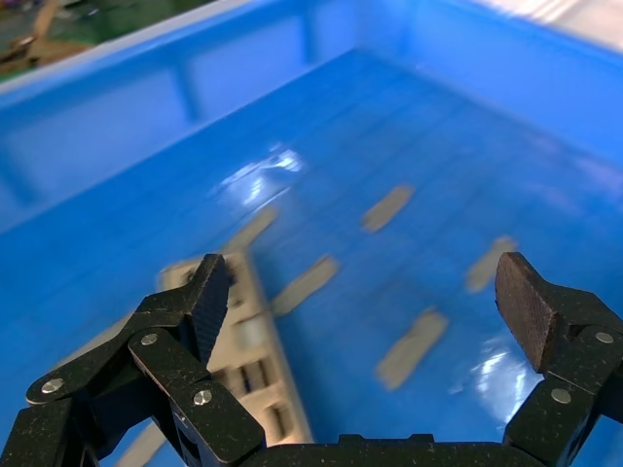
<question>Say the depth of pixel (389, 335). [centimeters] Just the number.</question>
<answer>23.0</answer>
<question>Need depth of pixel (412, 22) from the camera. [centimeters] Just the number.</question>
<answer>37.1</answer>
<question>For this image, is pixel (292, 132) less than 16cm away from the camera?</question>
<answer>Nope</answer>
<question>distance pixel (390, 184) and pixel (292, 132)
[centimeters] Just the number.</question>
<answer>10.0</answer>
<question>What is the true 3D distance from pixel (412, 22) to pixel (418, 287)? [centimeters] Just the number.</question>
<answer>25.2</answer>
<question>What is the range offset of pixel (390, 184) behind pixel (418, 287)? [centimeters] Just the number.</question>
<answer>5.9</answer>
